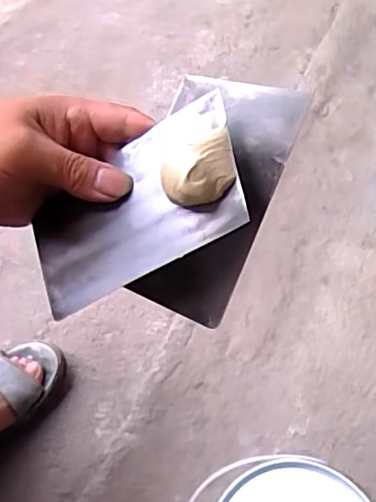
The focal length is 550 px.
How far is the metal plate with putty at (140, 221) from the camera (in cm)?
30.0
